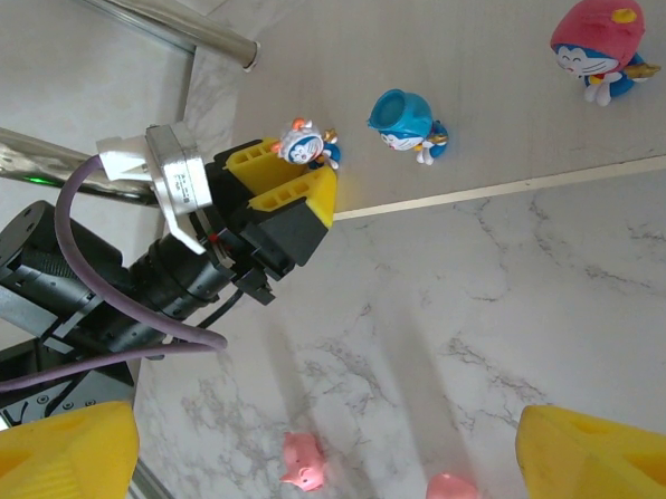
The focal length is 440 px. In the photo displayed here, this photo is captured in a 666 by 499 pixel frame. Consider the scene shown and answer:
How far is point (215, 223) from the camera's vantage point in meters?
0.28

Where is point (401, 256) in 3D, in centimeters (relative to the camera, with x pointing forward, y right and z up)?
(34.2, 5.3, -0.5)

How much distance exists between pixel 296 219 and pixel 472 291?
0.13 meters

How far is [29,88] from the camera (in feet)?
2.11

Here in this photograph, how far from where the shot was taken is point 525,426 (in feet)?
0.29

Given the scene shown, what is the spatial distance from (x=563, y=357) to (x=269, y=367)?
0.918 ft

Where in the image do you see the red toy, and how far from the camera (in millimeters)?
(600, 36), 158 millimeters

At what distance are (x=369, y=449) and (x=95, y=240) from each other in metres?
0.25

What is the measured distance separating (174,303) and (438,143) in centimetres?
19.9

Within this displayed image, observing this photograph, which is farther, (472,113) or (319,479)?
(319,479)

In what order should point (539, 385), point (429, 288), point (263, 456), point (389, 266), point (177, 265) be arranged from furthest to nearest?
point (263, 456) → point (389, 266) → point (429, 288) → point (177, 265) → point (539, 385)

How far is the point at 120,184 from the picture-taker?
0.34 metres

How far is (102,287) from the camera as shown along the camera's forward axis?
8.60 inches

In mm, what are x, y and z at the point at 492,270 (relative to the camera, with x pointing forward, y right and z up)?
(286, 103, -14)

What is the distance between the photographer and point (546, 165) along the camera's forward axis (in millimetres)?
206

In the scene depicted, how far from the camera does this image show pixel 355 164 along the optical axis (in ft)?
0.99

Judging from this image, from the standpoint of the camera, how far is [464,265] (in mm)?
301

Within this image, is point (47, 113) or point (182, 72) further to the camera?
point (182, 72)
